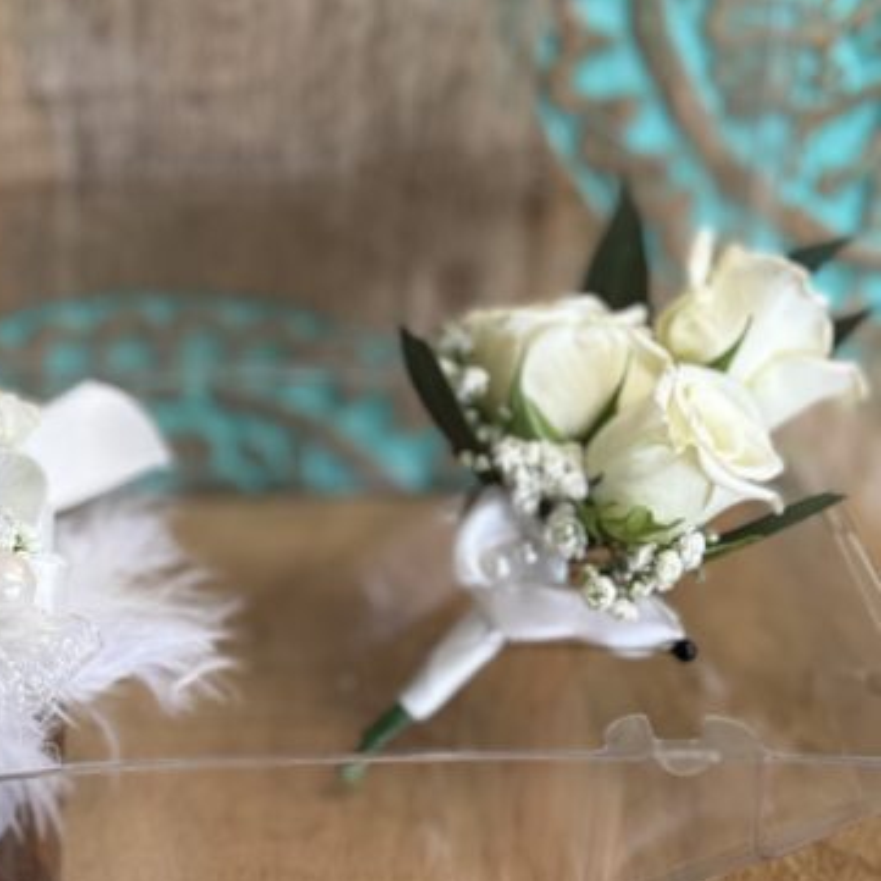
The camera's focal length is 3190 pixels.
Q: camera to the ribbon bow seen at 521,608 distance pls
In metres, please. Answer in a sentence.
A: The range from the camera to the ribbon bow seen at 521,608 is 0.54 metres.
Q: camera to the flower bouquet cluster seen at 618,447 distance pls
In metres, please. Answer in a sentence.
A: The range from the camera to the flower bouquet cluster seen at 618,447 is 0.52 metres.
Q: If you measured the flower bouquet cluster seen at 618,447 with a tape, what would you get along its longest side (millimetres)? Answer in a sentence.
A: The longest side of the flower bouquet cluster seen at 618,447 is approximately 111 millimetres.
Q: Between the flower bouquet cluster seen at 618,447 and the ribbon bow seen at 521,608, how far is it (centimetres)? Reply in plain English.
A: Straight-line distance, the ribbon bow seen at 521,608 to the flower bouquet cluster seen at 618,447: 4 centimetres.
